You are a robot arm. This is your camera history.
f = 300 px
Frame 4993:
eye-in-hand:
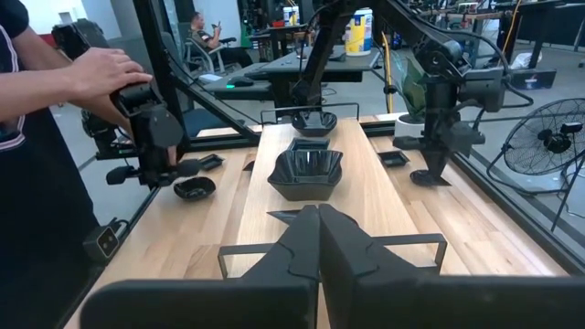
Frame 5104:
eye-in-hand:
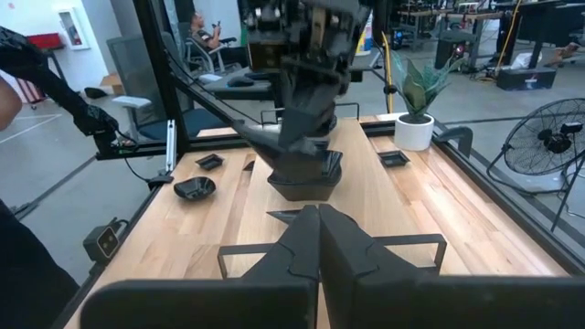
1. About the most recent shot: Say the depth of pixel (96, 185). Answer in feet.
8.0 ft.
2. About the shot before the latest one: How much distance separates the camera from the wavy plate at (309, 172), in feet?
1.3 ft.
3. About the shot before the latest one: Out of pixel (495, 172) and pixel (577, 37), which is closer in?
Pixel (495, 172).
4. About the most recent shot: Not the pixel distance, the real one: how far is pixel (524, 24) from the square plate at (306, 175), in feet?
15.3 ft.
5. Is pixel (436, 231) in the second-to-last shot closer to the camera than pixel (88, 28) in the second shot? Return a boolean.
True
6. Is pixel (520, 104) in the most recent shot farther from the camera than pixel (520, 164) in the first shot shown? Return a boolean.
True
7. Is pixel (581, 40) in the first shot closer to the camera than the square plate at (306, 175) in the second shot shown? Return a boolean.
False
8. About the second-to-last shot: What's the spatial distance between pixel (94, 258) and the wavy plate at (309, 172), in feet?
1.3 ft.
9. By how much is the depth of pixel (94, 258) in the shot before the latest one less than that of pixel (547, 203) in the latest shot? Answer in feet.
4.3 ft.
